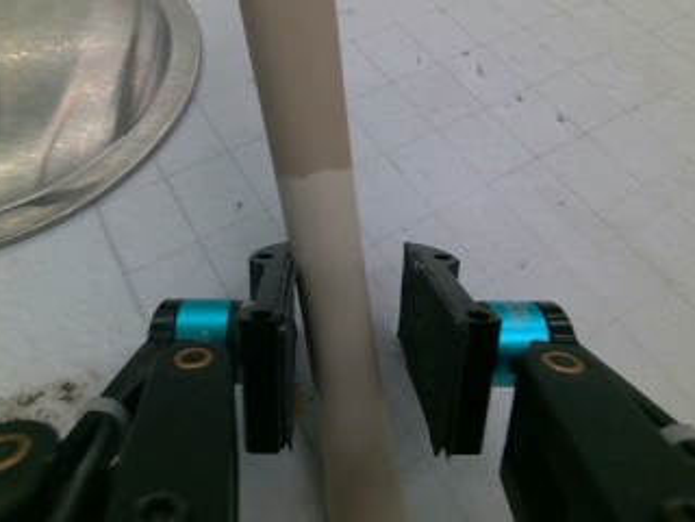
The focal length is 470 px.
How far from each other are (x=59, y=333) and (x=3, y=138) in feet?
0.207

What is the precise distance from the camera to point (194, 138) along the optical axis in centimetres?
13.6

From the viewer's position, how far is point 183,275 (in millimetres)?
114

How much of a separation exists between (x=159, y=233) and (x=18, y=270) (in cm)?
3.6

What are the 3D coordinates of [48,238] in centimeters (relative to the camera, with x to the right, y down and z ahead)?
(-7.8, -0.6, 11.5)

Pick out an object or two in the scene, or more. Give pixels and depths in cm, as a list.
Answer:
- handle (326, 218): 8.1 cm

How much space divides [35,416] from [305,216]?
2.84 inches

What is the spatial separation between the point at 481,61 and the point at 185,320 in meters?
0.139

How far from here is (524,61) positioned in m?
0.169

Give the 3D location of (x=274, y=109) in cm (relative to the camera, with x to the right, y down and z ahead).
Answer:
(-1.3, -2.6, 7.9)

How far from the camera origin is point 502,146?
0.147 meters

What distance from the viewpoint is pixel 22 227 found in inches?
4.46

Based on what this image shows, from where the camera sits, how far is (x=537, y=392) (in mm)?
66

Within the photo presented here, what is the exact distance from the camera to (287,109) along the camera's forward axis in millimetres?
79

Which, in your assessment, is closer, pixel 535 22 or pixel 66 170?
pixel 66 170

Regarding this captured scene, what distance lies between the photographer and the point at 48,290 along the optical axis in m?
0.108

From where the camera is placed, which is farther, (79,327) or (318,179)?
(79,327)

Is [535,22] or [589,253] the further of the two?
[535,22]
